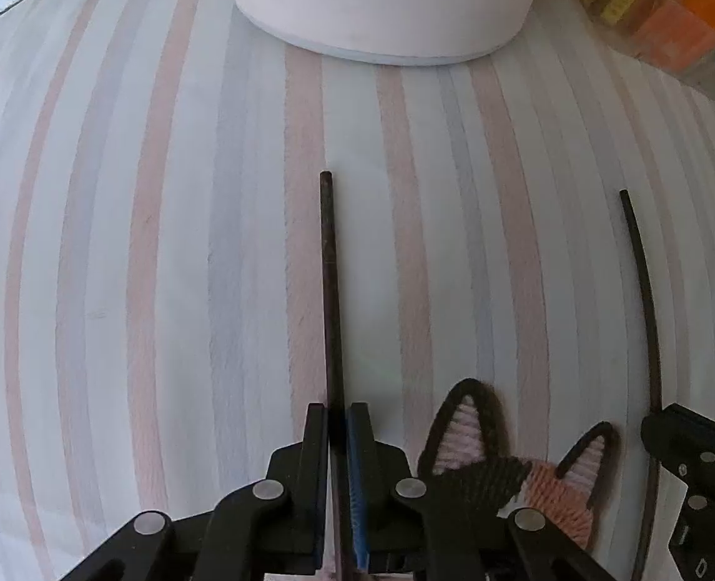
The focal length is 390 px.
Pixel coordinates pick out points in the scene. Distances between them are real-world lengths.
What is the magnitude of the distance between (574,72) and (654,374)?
164mm

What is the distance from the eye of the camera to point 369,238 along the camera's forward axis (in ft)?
0.47

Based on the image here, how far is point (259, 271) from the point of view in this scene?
0.460ft

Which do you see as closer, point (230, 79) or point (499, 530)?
point (499, 530)

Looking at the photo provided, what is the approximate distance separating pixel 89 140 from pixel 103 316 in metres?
0.09

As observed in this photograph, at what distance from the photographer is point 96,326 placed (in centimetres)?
13.3

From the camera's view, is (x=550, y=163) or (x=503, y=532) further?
(x=550, y=163)

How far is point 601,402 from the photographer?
5.50 inches

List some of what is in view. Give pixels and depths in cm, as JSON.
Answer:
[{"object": "striped cloth", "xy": [112, 265], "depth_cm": 13.7}]

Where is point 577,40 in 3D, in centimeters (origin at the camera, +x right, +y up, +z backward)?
(13.8, 15.4, -17.3)

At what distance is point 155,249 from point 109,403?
6.6 centimetres

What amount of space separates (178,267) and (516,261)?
0.435 ft

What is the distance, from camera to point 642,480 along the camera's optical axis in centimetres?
13.3

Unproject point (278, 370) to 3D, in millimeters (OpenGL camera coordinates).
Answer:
(-28, -29, -135)

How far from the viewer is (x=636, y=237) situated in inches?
5.92

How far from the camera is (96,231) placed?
139 millimetres

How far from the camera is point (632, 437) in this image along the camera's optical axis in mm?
137
